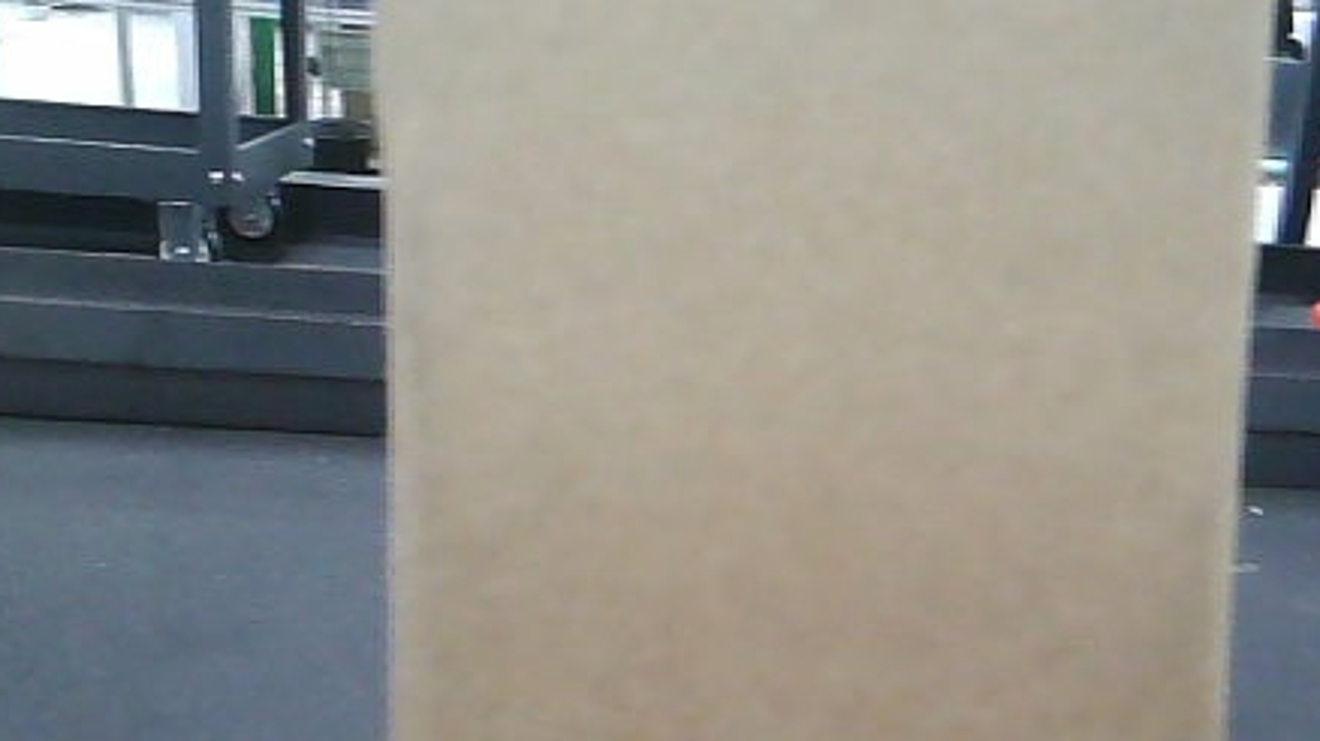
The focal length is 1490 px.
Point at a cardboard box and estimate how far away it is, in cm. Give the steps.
Location: (812, 498)
Edges: (390, 527), (1237, 527)
Size in pixels = 1237 - 390 = 847 px
Physical size ≈ 5.2 cm
Distance = focal length · physical size / size in pixels = 1490 · 5.2 / 847 = 9.1 cm
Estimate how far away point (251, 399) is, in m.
1.019
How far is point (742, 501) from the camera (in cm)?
9.1
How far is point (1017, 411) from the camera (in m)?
0.091
